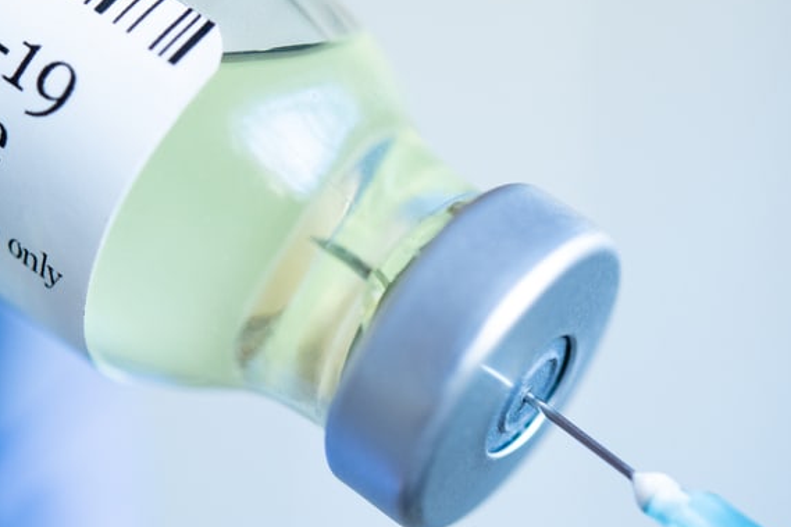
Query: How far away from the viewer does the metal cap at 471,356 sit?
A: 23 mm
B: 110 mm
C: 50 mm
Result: B
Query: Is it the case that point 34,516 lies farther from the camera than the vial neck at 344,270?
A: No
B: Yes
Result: B
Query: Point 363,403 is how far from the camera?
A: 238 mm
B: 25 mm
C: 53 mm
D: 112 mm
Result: D
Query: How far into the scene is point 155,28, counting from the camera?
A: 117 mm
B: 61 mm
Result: A
